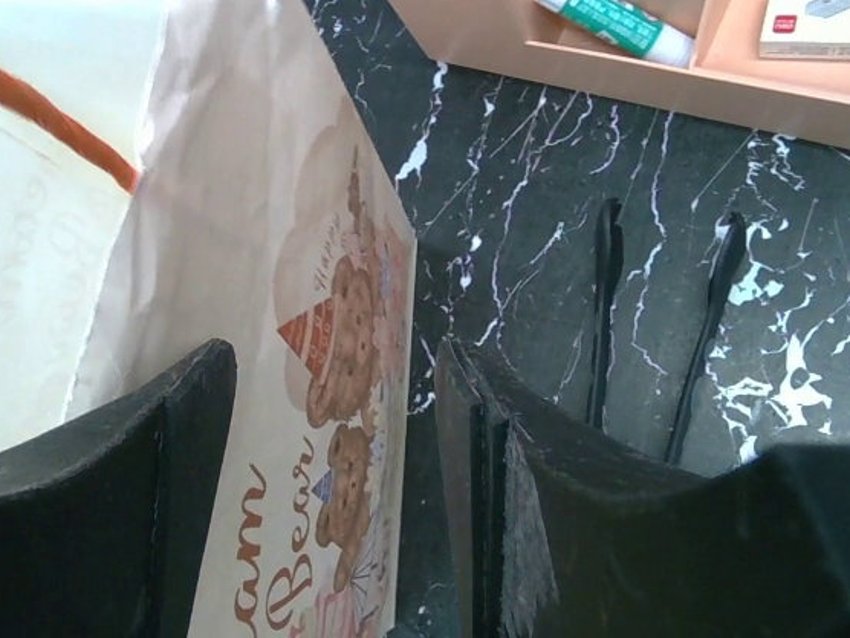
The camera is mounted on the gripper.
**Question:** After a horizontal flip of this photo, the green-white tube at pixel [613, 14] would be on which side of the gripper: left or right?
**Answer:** Left.

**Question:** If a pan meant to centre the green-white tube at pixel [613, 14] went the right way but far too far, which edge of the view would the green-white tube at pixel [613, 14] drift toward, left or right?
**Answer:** Left.

